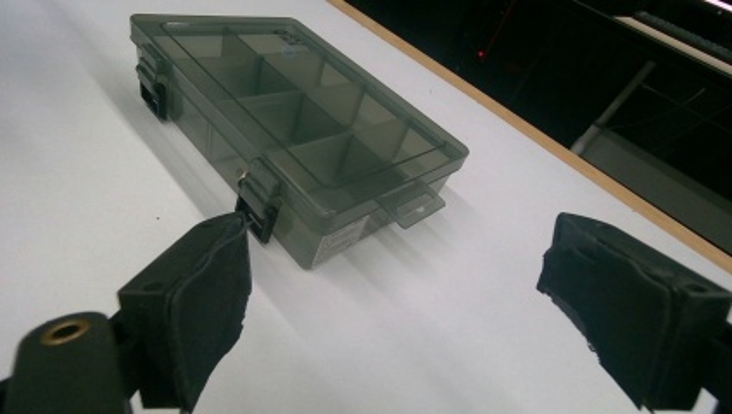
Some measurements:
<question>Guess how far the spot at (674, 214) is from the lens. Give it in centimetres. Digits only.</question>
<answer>148.5</answer>
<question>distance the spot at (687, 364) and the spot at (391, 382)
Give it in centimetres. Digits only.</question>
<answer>12.6</answer>
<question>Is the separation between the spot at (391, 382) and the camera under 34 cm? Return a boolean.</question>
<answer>true</answer>
